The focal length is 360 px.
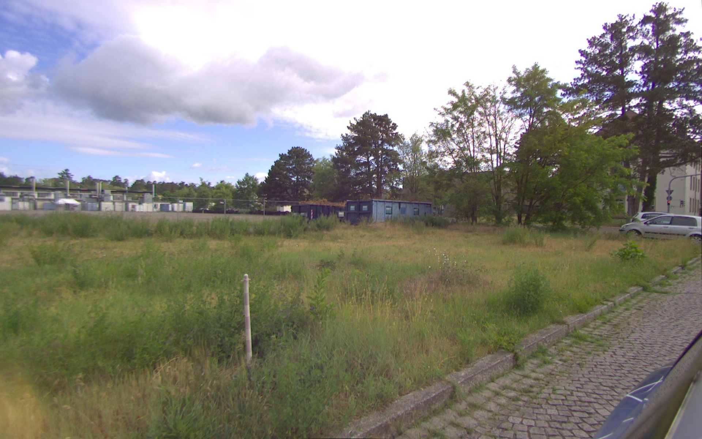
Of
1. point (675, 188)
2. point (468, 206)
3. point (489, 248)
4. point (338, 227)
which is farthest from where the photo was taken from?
point (675, 188)

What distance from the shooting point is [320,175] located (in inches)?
3087

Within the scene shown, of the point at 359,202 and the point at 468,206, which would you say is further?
the point at 468,206

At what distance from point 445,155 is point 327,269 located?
22.1 meters

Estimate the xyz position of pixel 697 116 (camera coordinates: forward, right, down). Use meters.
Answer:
(31.08, 30.11, -8.15)

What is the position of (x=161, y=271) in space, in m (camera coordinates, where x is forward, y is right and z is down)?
(5.98, -3.04, 0.89)

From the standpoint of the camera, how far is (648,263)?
29.2 ft

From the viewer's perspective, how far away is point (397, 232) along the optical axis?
61.6 feet

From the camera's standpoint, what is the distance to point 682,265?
1026 cm

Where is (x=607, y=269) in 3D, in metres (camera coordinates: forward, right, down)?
(8.02, 5.78, 1.14)

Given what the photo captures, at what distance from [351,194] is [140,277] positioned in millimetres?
62519

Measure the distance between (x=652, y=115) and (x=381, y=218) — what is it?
103 ft

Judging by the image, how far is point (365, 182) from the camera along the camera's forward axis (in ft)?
193

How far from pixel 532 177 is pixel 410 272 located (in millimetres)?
19103

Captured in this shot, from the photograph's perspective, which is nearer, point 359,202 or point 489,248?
point 489,248

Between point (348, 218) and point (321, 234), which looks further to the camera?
point (348, 218)

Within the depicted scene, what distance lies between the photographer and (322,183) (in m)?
78.3

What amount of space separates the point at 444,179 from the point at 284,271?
18467mm

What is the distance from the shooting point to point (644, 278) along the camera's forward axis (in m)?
7.68

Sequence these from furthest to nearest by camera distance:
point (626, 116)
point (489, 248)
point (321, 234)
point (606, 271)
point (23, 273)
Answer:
point (626, 116) > point (321, 234) > point (489, 248) > point (606, 271) > point (23, 273)

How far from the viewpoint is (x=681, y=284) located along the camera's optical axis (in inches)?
304

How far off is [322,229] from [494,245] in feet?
26.2

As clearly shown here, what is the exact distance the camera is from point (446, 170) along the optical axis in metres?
23.8
